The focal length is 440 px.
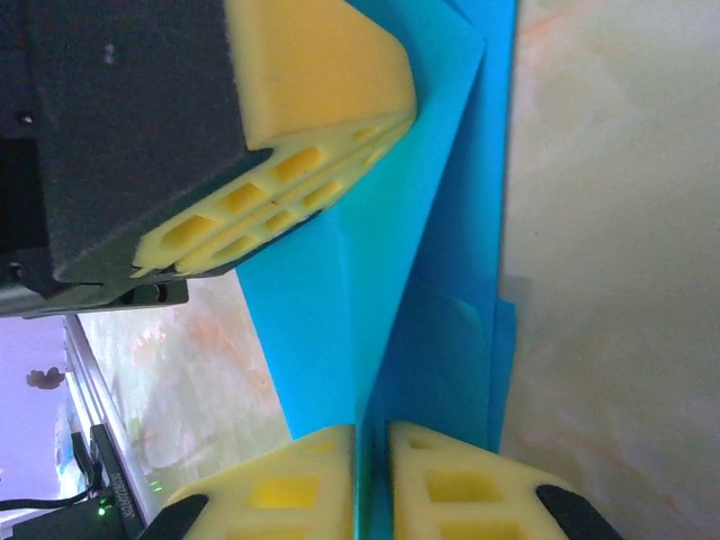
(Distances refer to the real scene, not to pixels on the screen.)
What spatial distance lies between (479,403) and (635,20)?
0.215ft

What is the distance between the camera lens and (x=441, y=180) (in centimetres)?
8.5

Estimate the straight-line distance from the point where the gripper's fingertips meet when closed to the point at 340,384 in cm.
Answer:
2.2

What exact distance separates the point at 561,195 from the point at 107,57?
0.074 metres

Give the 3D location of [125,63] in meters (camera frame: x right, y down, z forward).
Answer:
(-0.036, -0.031, 0.066)

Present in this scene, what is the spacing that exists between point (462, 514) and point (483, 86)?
7.0 cm

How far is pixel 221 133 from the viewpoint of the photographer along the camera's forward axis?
0.064 meters

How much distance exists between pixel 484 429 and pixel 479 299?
2.4cm

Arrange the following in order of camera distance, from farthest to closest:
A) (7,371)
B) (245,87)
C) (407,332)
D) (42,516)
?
(7,371)
(42,516)
(407,332)
(245,87)

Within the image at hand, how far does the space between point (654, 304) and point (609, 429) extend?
0.021 meters

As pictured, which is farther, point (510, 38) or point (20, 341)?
point (20, 341)

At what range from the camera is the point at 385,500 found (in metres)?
0.086

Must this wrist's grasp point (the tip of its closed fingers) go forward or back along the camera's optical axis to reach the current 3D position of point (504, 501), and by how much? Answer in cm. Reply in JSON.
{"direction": "back", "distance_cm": 3.2}

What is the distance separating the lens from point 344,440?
81 millimetres

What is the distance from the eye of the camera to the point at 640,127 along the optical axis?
62mm

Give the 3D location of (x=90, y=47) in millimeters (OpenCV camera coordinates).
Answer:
(-42, -34, 66)

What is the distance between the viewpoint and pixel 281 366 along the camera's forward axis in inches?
5.02

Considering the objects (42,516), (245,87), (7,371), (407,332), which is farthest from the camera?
(7,371)

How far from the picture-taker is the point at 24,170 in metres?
0.077

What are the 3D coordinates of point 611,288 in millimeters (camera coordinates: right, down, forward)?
(38, 3, 66)

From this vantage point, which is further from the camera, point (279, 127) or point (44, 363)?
point (44, 363)

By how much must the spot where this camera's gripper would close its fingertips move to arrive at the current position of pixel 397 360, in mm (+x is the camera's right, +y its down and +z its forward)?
(6, -17, 2)

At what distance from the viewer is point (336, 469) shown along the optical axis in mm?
70

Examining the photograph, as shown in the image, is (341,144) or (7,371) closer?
(341,144)

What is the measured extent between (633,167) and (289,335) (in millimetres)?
91

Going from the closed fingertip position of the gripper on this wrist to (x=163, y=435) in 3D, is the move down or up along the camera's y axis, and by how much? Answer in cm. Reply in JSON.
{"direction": "down", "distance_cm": 5.8}

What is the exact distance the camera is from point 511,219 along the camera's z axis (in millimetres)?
78
